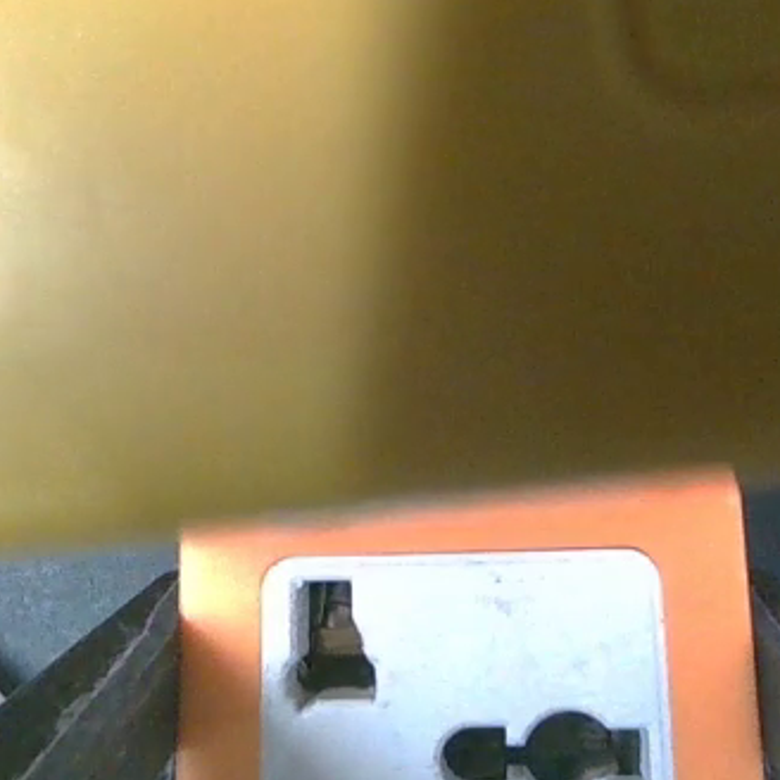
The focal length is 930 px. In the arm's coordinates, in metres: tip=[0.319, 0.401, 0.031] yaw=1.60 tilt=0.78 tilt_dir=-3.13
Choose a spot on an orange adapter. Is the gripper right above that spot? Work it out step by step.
Orange adapter: pixel (464, 671)
Where the gripper would land: (466, 617)
Gap right in the image ≈ 0.000 m
Gap up in the image ≈ -0.004 m
Image right, in the arm's axes = (cos(yaw), sin(yaw)) = (cos(1.60), sin(1.60)) = (-0.029, 1.000)
Image up, in the arm's axes = (-sin(yaw), cos(yaw)) = (-1.000, -0.029)
Move = gap right × image right + gap up × image up = 0.000 × (-0.029, 1.000) + (-0.004) × (-1.000, -0.029) = (0.004, 0.000) m
Target = tip + move = (0.319, 0.401) + (0.004, 0.000) = (0.323, 0.401) m
Length of the move = √(0.004² + 0.000²) = 0.004 m
Lined up (within 0.02 m)? 0.004 < 0.02, so yes
